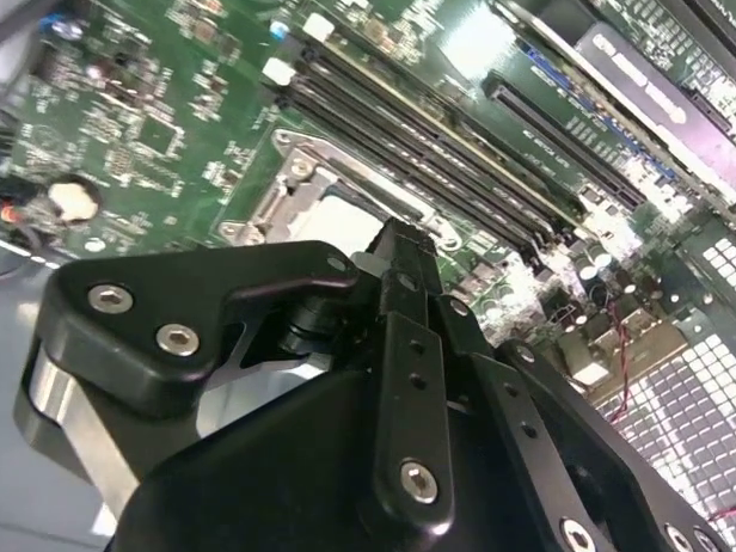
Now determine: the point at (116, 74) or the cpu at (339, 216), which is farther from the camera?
cpu at (339, 216)

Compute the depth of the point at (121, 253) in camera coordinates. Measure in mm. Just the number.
245

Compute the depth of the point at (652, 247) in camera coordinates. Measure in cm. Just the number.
23.9

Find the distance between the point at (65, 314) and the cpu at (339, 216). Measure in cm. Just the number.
15.9

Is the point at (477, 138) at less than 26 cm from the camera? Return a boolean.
true

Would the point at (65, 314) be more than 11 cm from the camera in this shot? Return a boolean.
false

